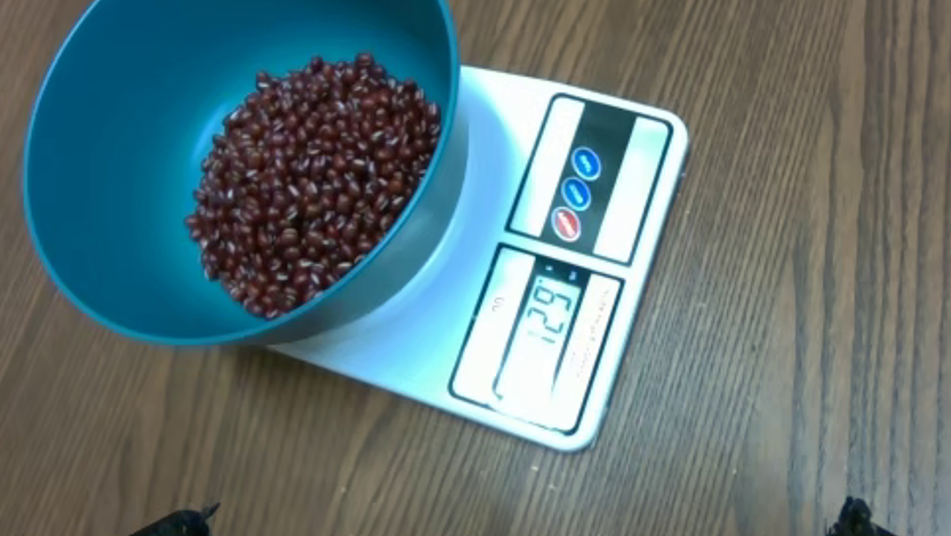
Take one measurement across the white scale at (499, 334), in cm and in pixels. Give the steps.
Real span ≈ 15.1 cm
Edge pixels: (430, 405), (545, 82)
Span in pixels = √((545 − 430)² + (405 − 82)²) = 343 px
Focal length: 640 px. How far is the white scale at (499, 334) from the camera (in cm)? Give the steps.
Depth = focal length × real span / span in pixels = 640 × 15.1 / 343 = 28.2 cm
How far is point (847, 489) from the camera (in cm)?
24.2
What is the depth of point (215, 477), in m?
0.299
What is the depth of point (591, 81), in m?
0.307
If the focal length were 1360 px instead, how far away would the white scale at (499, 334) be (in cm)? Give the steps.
Depth = focal length × real span / span in pixels = 1360 × 15.1 / 343 = 59.9 cm
